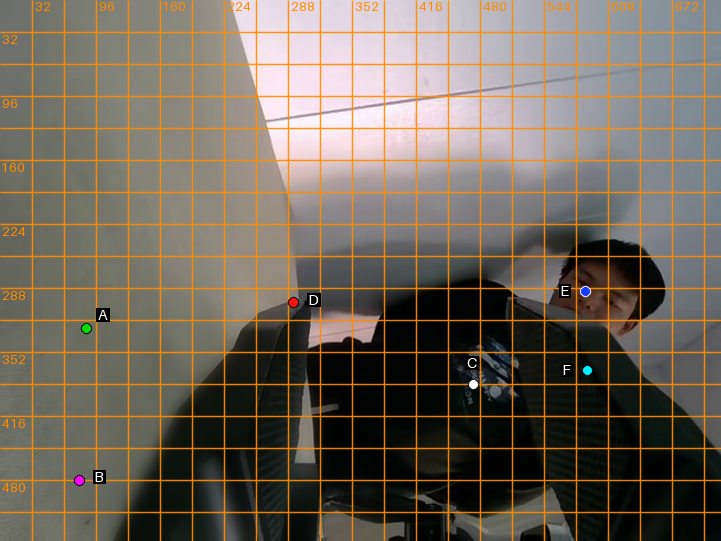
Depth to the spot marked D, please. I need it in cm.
10.6 centimetres.
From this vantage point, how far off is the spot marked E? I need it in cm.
81.4 centimetres.
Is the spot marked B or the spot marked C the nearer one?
The spot marked B.
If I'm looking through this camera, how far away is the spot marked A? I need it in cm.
13.6 centimetres.
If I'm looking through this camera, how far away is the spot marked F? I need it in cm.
7.1 centimetres.
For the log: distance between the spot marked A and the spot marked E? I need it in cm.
84.9 centimetres.
